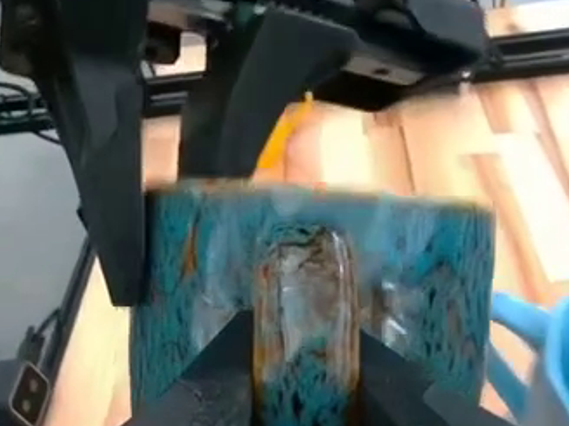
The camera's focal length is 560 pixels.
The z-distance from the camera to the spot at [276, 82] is 0.150 m.
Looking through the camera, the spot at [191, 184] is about 0.123 m away.
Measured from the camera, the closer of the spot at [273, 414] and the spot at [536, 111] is the spot at [273, 414].
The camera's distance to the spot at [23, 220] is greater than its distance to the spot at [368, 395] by 1.769 m.
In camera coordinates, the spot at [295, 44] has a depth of 0.150 m.
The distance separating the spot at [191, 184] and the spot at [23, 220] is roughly 1.931 m.
